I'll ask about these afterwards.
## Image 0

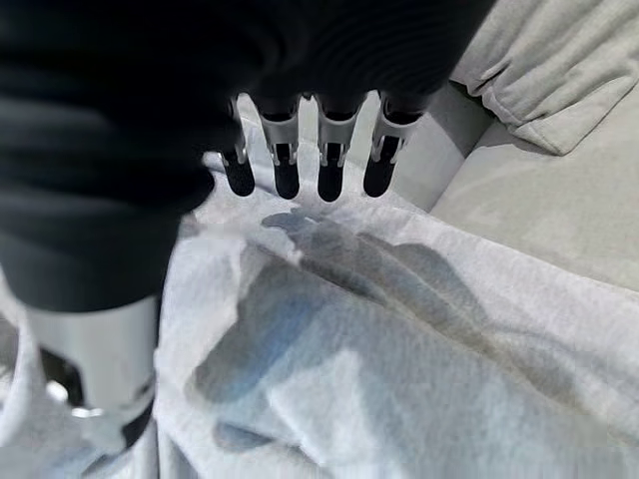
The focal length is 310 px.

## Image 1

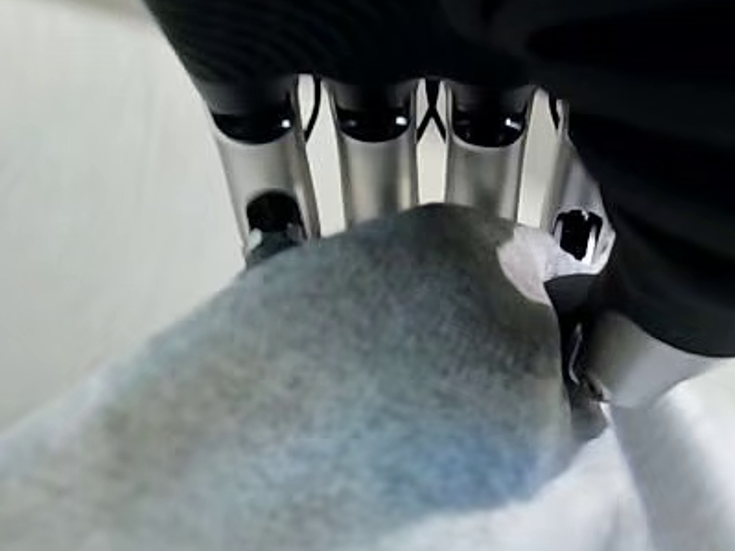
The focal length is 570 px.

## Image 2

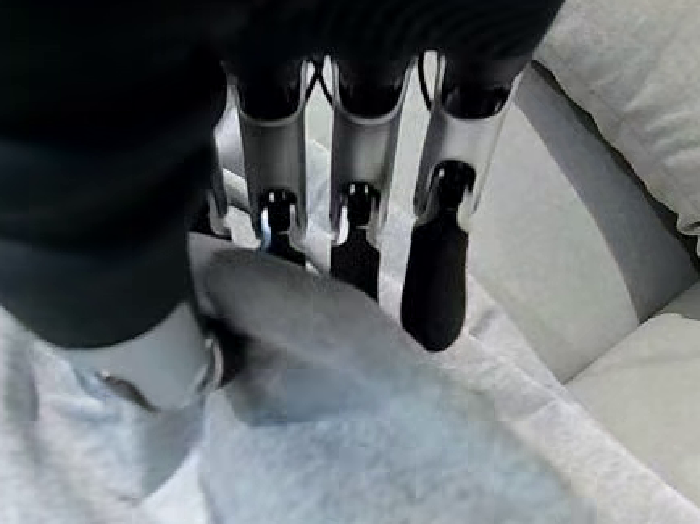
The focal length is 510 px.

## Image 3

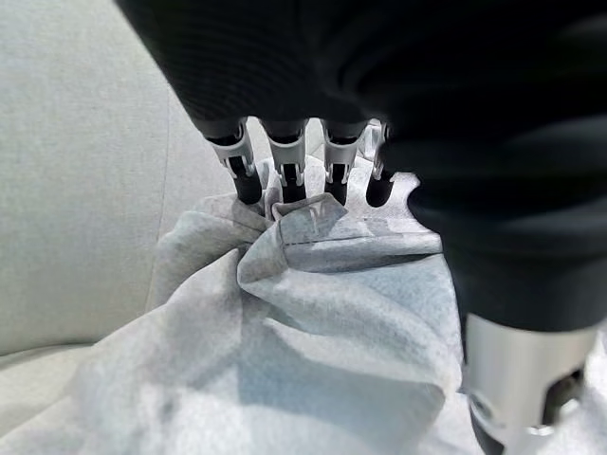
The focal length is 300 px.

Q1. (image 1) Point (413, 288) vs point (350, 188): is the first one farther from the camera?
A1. No

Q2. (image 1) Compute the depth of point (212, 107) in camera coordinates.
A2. Around 10.9 cm

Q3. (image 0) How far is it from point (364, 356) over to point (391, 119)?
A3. Around 8.4 cm

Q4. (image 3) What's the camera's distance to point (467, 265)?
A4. Around 5.9 cm

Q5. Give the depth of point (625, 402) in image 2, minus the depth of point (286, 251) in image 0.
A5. 22.3 cm

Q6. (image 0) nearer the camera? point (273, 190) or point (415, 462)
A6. Point (415, 462)

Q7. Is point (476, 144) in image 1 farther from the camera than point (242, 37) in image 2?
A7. Yes

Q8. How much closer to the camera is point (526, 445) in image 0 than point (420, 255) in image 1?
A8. 4.4 cm

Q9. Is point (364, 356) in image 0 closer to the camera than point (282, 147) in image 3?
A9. Yes

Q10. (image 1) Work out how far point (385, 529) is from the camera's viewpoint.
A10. Around 11.4 cm

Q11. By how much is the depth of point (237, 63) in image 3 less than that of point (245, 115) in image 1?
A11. 5.1 cm

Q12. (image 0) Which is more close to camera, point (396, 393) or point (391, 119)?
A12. Point (396, 393)

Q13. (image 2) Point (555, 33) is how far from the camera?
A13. Around 35.9 cm

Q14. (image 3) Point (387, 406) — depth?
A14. Around 10.5 cm

